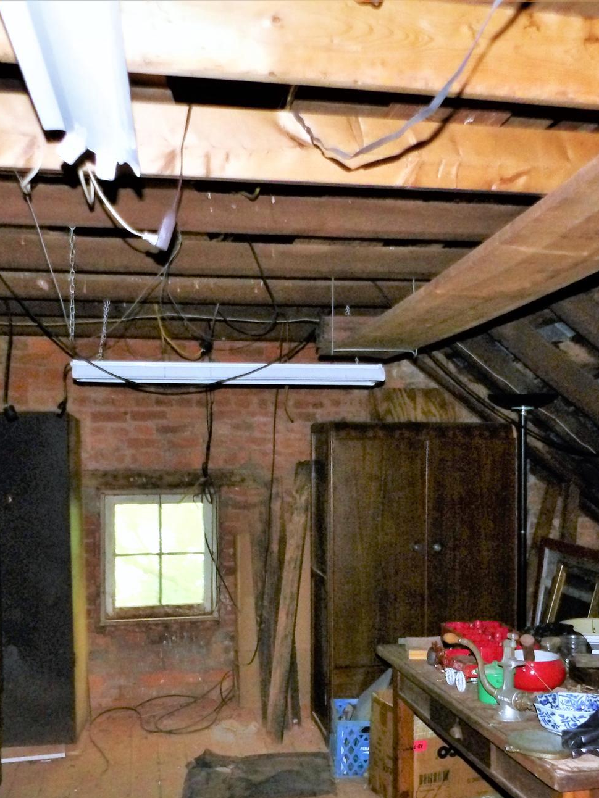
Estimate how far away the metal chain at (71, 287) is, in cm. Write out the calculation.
Edges: (72, 227), (71, 347)
Actual size ≈ 30.2 cm
Size in pixels = √((72 - 71)² + (347 - 227)²) = 120 px
Focal length ≈ 880 px
Depth = focal length × actual size / size in pixels = 880 × 30.2 / 120 = 221.5 cm
